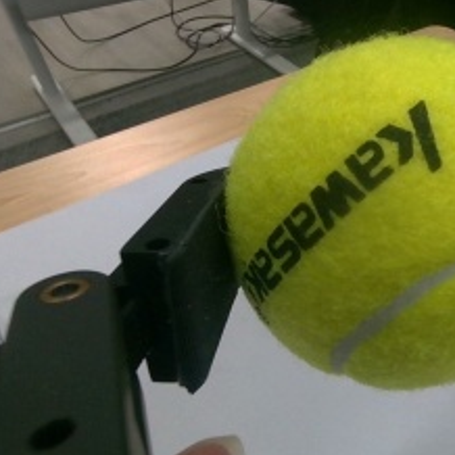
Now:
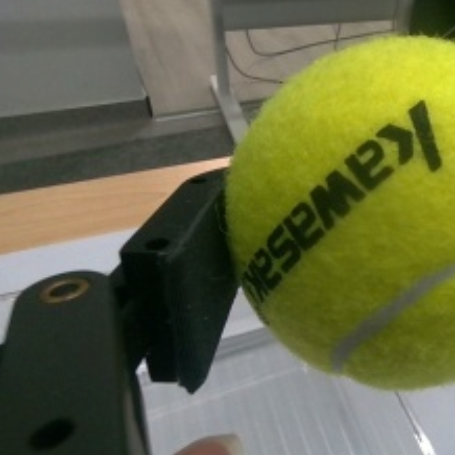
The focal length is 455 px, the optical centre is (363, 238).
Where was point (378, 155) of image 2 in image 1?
moved
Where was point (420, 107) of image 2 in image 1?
moved
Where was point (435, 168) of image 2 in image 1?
moved
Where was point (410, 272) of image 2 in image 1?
moved
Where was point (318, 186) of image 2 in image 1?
moved
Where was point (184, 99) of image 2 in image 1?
[4, 108]
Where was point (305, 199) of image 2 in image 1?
moved
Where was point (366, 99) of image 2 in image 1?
moved
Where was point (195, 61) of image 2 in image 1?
[8, 61]
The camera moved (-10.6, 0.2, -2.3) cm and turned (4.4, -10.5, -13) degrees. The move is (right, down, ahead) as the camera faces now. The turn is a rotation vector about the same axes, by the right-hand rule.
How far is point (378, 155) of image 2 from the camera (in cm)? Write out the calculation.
Same point in image 1: it moved, so can't triangulate
Depth ≈ 7.3 cm
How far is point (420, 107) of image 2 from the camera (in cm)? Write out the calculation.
Same point in image 1: it moved, so can't triangulate
Depth ≈ 7.3 cm
